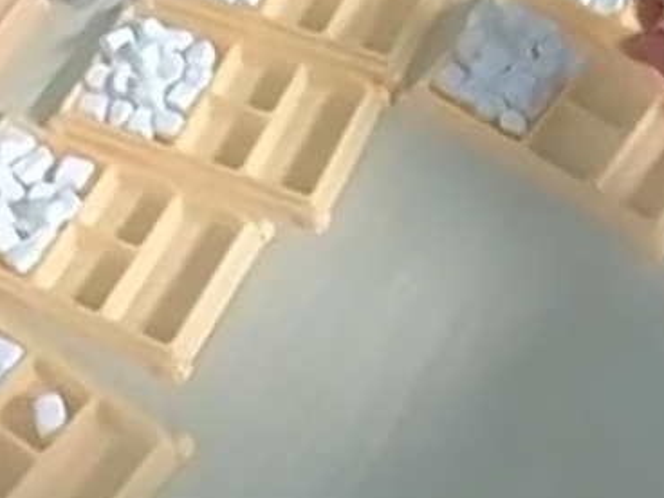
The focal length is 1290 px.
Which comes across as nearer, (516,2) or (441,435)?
(441,435)

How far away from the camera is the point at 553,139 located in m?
0.567

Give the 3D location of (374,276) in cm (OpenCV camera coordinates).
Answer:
(1.8, 1.2, 54.7)

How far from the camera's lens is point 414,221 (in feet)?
1.820

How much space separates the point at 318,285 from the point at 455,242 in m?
0.061

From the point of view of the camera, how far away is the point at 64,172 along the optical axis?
57.1 cm

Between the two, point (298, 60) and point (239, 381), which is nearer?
point (239, 381)

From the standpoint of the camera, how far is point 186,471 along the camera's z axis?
1.698ft

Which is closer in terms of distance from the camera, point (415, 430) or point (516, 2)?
point (415, 430)

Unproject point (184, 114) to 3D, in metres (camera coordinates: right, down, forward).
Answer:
(-0.066, -0.061, 0.584)

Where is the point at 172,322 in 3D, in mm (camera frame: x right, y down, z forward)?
(-65, 30, 541)

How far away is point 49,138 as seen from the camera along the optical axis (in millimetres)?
586

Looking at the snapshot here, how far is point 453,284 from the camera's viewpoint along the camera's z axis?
542mm

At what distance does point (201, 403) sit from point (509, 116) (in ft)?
0.602

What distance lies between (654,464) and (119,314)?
0.223 meters

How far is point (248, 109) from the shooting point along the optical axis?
0.586 metres

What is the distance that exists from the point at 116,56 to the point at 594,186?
0.737 feet

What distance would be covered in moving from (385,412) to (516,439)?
5.3 centimetres

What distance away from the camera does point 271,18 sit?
609 millimetres

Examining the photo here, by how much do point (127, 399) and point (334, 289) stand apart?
0.095 m

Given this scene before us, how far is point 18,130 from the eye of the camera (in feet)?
1.905
